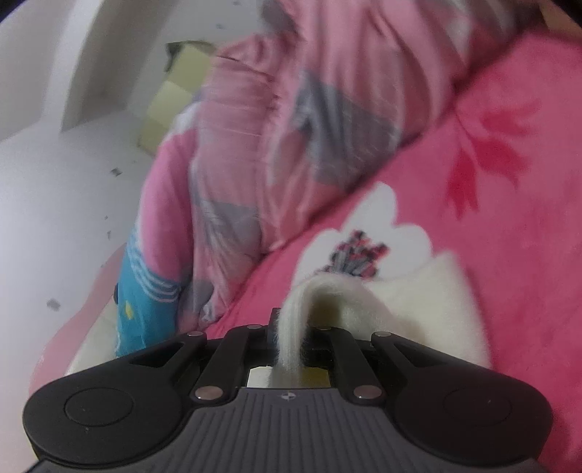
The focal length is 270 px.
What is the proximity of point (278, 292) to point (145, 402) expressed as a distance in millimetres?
361

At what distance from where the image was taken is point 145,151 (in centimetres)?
210.6

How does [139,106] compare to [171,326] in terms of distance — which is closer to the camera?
[171,326]

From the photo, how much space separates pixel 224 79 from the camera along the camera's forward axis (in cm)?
46.2

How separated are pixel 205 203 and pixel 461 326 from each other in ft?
1.614

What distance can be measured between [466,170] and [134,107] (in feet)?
9.737

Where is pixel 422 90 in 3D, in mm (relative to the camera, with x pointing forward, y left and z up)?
(243, -151, 182)

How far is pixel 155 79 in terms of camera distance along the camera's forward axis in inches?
77.93

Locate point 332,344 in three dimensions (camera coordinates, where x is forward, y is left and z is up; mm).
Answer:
(86, -14, -31)

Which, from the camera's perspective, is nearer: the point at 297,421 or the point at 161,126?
the point at 297,421

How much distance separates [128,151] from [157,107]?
477mm

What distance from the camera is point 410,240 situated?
21.1 centimetres

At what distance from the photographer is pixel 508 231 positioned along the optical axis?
0.123 m

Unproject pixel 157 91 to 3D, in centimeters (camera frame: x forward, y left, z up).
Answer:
(206.0, 126.3, 152.1)

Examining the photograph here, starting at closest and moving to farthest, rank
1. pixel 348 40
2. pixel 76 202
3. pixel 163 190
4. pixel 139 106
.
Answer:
pixel 348 40
pixel 163 190
pixel 76 202
pixel 139 106

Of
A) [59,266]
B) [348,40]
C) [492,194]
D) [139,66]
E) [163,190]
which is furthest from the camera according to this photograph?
[139,66]

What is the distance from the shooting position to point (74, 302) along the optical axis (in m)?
1.099

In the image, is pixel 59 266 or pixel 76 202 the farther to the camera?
pixel 76 202

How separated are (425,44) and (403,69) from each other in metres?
0.046

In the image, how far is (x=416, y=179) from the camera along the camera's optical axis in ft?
0.805

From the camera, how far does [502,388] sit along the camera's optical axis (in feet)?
0.152

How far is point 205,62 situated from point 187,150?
1.623 meters

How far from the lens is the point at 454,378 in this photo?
5.5 cm
